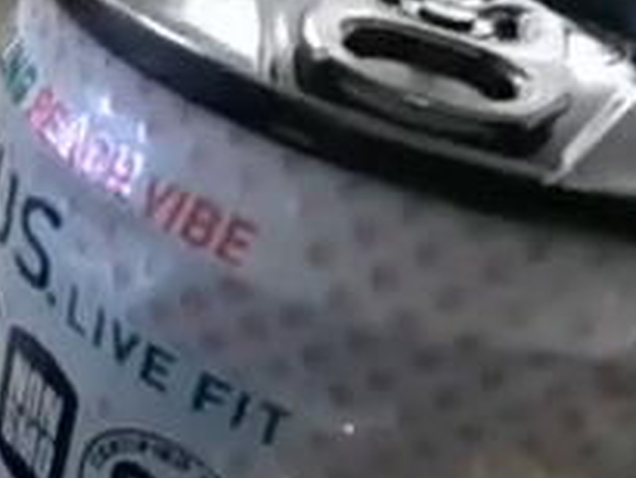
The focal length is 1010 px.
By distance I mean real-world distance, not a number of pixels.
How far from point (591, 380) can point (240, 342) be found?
2.2cm

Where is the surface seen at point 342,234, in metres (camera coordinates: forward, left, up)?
(0.064, -0.001, 0.000)

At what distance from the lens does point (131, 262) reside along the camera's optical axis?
6.7 cm

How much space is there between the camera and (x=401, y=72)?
0.272ft

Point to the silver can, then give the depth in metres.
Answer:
(358, 370), 0.066 metres

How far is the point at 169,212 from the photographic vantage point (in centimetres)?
6.6

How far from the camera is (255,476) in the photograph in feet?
0.230

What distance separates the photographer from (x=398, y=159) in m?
0.063

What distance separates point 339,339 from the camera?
0.065m

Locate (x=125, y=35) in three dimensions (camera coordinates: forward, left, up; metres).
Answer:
(0.066, 0.013, 0.013)

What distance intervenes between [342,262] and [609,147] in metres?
0.029

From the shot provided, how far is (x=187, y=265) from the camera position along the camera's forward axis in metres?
0.066

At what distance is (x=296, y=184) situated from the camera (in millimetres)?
64

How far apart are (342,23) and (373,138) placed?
0.025m
